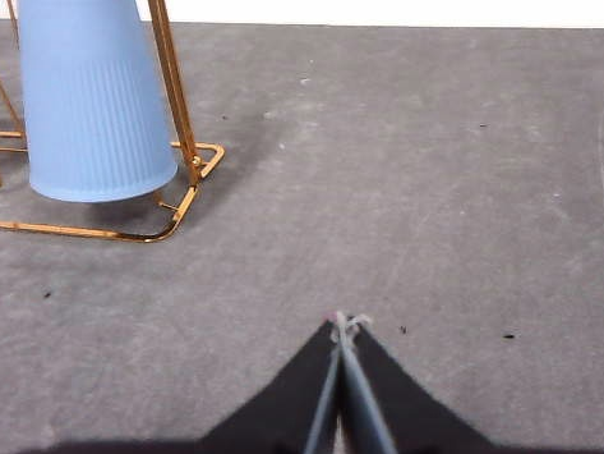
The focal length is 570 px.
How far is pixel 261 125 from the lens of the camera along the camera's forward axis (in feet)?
1.62

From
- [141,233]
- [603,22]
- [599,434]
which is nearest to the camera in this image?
[599,434]

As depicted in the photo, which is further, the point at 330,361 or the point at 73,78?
the point at 73,78

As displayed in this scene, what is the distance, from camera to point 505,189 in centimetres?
38.9

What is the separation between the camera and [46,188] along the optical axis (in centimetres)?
33.1

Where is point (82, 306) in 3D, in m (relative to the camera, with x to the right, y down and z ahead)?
(-0.117, 0.042, 0.320)

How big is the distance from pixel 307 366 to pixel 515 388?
0.18 meters

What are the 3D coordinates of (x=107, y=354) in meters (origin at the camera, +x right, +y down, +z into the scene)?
(-0.094, 0.062, 0.290)

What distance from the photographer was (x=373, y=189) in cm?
40.0

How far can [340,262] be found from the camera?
0.34 metres

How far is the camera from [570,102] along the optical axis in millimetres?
499

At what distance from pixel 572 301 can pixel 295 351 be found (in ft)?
0.49

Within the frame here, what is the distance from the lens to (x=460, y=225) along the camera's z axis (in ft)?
1.18

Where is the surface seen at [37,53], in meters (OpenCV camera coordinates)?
(-0.132, -0.087, 0.300)

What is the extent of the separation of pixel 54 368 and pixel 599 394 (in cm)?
25.1

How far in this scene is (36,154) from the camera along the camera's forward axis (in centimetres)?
32.8

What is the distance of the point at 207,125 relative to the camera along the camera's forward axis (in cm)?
49.9

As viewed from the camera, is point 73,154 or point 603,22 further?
point 603,22

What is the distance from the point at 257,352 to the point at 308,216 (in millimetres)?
118

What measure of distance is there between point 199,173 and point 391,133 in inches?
6.27

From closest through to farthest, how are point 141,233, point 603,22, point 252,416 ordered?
point 252,416 < point 141,233 < point 603,22

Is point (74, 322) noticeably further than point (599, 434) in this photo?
Yes

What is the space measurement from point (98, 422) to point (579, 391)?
21.1 centimetres
